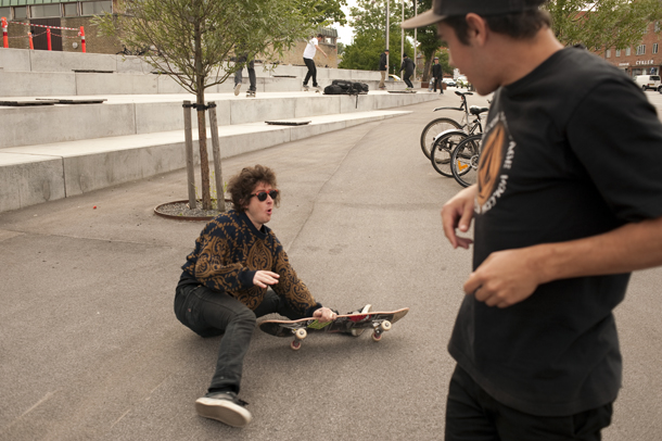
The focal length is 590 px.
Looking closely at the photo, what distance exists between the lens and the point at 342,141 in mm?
15078

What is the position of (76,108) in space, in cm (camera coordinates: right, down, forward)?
(-441, -195, 1027)

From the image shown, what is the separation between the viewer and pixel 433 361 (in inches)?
148

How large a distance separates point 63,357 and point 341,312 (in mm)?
1938

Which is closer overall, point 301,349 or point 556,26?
point 301,349

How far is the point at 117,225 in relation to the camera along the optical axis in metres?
6.78

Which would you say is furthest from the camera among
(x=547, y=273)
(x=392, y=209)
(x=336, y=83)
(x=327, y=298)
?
(x=336, y=83)

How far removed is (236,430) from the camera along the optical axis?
2.97 meters

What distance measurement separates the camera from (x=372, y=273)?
214 inches

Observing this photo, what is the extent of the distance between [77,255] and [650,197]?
5439mm

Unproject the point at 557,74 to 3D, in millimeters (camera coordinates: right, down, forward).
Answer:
(491, -317, 1286)

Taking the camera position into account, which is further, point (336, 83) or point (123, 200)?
point (336, 83)

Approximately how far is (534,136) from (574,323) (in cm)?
45

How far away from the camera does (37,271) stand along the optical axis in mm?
5203

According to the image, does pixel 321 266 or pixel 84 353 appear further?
pixel 321 266

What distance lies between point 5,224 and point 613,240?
6852 millimetres

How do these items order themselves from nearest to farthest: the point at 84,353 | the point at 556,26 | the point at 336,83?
1. the point at 84,353
2. the point at 556,26
3. the point at 336,83

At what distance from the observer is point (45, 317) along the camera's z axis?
13.9 feet

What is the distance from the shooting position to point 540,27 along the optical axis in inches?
52.7

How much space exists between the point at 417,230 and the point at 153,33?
4018 millimetres

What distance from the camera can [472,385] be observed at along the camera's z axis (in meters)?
1.63

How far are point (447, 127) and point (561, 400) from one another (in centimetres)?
978

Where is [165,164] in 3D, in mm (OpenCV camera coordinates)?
(-2824, -954, 10117)
